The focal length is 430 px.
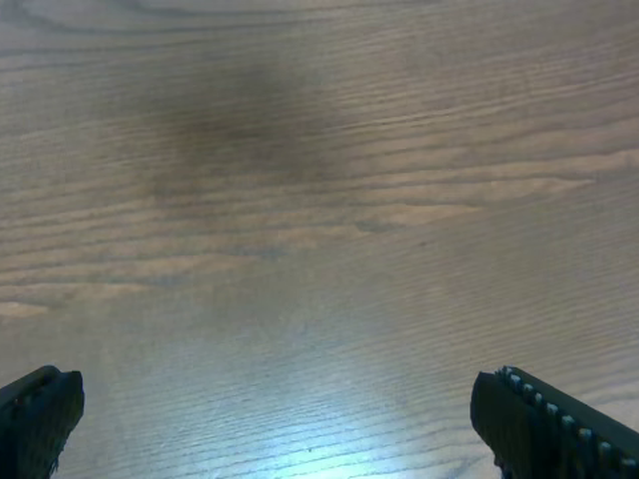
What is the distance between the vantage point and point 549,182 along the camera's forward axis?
14.90 inches

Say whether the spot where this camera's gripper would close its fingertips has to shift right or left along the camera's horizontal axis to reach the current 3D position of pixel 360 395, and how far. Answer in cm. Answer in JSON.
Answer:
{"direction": "right", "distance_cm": 3.9}

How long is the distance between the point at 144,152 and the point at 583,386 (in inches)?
15.38

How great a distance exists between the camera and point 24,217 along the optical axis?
1.018ft

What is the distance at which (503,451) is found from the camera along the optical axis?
0.315 feet

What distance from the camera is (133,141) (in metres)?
0.332

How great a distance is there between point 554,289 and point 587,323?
3.7cm

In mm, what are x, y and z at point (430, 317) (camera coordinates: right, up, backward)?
(85, -61, -344)

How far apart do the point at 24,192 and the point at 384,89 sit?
301 mm

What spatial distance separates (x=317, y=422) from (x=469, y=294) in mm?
154

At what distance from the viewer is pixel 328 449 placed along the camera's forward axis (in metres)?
0.317

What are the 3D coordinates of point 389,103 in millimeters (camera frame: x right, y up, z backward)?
(58, 115, -370)

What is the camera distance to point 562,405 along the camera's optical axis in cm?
8.0

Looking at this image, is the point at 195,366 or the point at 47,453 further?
the point at 195,366

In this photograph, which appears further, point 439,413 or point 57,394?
point 439,413

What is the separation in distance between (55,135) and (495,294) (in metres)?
0.372

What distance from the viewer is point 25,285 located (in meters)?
0.303

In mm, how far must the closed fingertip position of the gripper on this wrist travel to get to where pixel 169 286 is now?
247

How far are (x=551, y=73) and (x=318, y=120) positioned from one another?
213 mm

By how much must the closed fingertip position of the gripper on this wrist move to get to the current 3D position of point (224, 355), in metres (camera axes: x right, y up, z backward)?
(-0.062, -0.053, -0.221)

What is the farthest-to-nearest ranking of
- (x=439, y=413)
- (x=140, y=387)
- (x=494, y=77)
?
(x=494, y=77)
(x=439, y=413)
(x=140, y=387)

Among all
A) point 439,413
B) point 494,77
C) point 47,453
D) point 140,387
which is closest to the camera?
point 47,453

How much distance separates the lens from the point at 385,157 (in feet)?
1.184

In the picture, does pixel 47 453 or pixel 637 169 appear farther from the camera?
pixel 637 169

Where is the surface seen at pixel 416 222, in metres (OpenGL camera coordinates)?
(0.076, 0.013, -0.355)

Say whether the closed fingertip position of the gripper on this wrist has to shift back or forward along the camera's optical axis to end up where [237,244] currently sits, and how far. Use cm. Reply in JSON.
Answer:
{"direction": "forward", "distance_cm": 23.7}

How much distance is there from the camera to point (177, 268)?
0.321m
